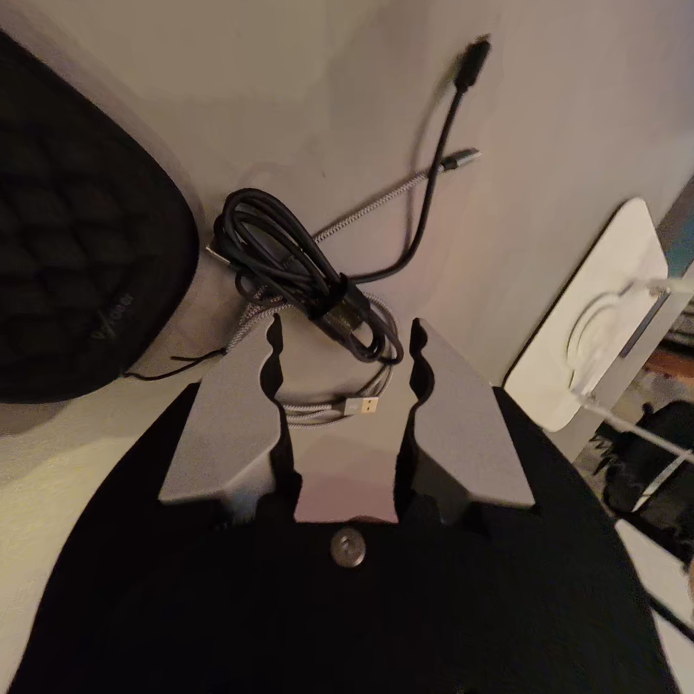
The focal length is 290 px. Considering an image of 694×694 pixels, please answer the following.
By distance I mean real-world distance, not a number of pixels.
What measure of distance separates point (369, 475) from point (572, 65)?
0.337 metres

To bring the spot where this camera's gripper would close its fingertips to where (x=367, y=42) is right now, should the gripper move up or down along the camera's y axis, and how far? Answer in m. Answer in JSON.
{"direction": "up", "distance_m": 0.137}

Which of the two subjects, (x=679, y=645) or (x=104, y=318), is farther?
(x=679, y=645)

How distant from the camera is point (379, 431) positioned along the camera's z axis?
0.803ft

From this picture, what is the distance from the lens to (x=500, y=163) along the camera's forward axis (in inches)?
7.91

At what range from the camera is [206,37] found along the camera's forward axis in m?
0.122

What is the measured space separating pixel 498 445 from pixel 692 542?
2037mm

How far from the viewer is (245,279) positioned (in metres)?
0.159

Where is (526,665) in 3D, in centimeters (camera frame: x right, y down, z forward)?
(2.4, 4.2, 3.8)

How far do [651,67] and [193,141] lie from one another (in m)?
0.341

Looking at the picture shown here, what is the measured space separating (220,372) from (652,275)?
1.498 feet

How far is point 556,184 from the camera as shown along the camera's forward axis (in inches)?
8.97

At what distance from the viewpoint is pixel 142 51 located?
11.6 cm

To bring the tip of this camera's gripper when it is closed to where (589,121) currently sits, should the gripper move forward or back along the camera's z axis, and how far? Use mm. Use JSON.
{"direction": "forward", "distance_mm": 67}

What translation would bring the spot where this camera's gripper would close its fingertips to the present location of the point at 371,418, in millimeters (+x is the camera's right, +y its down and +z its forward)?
(20, 73, 83)

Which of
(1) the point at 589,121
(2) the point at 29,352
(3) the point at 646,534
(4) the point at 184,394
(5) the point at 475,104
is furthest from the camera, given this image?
(3) the point at 646,534

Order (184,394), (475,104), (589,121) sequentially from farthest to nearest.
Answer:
(589,121) > (475,104) > (184,394)

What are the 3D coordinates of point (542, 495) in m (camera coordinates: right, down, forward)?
(0.041, 0.031, 0.062)

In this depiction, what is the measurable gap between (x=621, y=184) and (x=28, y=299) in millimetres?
414

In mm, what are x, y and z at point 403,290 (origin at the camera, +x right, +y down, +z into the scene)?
(40, -40, 205)

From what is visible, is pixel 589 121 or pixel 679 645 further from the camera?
pixel 679 645

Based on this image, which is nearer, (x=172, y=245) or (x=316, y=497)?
(x=172, y=245)

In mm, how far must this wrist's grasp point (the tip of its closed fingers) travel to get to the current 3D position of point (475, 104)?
158

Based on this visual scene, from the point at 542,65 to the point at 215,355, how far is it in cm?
27.5

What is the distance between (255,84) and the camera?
0.438 ft

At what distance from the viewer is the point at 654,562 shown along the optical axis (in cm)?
277.4

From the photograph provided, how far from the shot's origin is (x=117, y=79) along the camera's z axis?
4.55 inches
